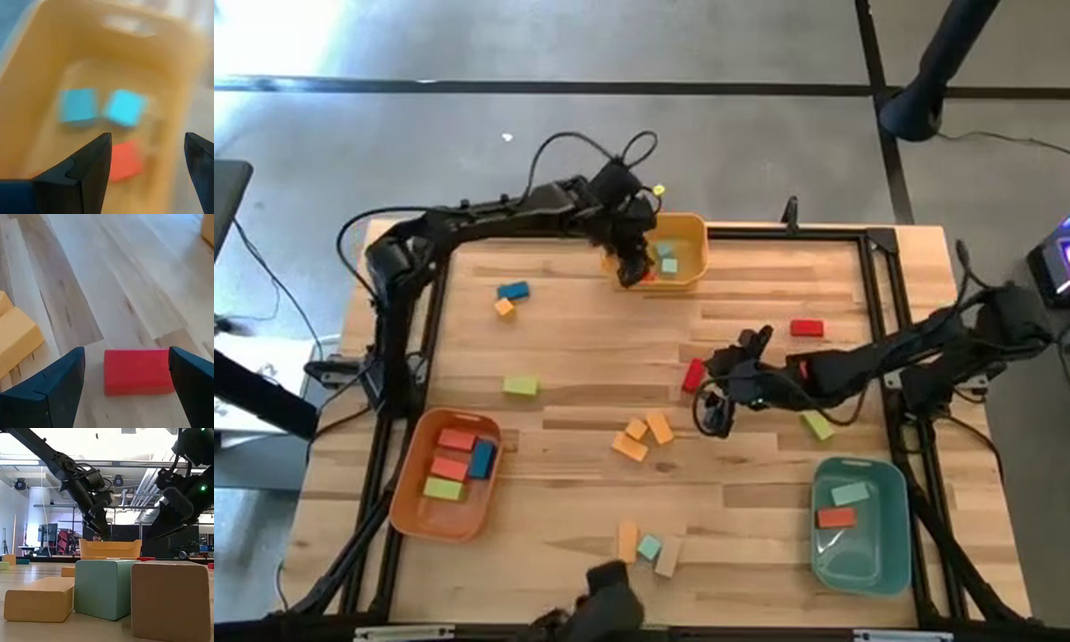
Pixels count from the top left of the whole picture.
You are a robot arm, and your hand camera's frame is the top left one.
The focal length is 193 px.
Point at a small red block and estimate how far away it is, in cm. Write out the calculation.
Position in the image: (125, 160)
Opposite edges: (120, 144), (127, 178)
Apparent span = sqrt((127 - 120)^2 + (178 - 144)^2) = 35 px
Physical span ≈ 3.0 cm
Depth = focal length * physical span / apparent span = 193 * 3.0 / 35 = 16.5 cm
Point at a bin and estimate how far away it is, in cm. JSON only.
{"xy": [191, 71], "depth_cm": 17.1}
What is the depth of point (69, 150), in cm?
19.1
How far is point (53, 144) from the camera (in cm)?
19.0
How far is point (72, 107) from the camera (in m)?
0.173
